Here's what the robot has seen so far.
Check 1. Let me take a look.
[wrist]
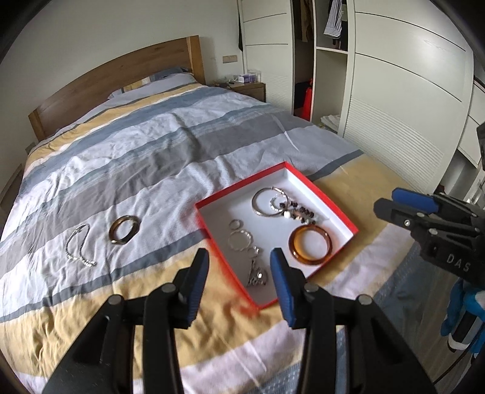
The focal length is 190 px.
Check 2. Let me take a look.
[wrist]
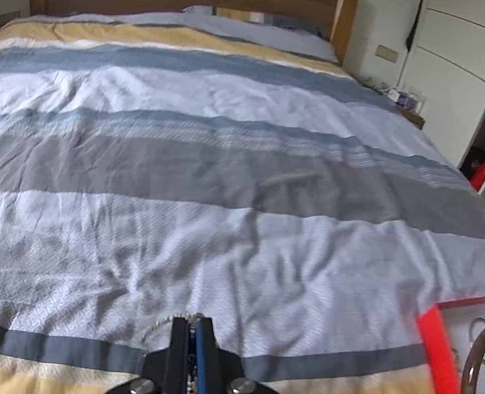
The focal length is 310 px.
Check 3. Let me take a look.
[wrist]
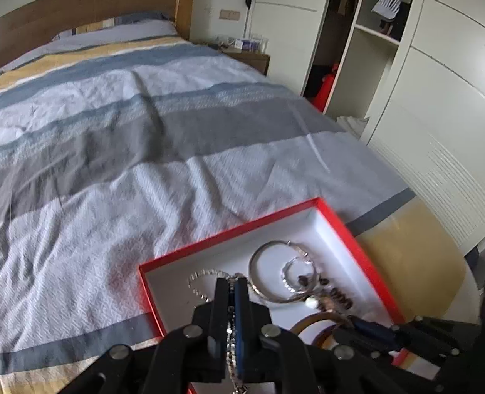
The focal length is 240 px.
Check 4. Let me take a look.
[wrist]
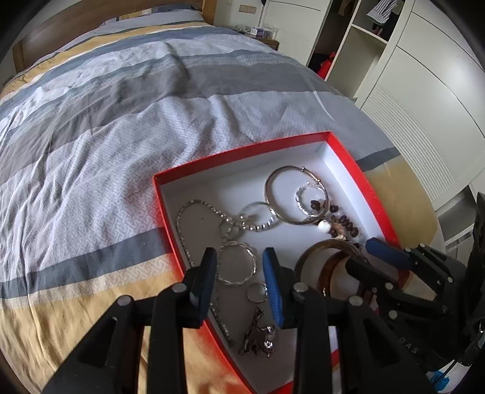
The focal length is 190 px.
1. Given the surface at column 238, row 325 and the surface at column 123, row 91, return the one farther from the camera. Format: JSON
{"answer": "surface at column 123, row 91"}
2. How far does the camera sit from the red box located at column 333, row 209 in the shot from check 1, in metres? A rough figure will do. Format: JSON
{"answer_m": 0.30}
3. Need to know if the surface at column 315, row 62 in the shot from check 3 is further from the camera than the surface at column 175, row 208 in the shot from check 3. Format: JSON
{"answer": true}
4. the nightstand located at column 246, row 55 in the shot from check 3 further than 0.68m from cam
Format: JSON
{"answer": true}
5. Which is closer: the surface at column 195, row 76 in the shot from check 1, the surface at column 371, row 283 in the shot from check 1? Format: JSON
{"answer": "surface at column 371, row 283 in the shot from check 1"}
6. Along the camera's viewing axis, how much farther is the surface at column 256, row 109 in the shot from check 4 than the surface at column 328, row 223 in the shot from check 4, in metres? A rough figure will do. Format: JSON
{"answer_m": 0.08}
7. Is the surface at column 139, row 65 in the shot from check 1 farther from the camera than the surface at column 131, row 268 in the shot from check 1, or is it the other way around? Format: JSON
{"answer": "surface at column 139, row 65 in the shot from check 1"}
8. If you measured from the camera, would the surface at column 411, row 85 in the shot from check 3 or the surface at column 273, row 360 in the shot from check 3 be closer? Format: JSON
{"answer": "surface at column 273, row 360 in the shot from check 3"}
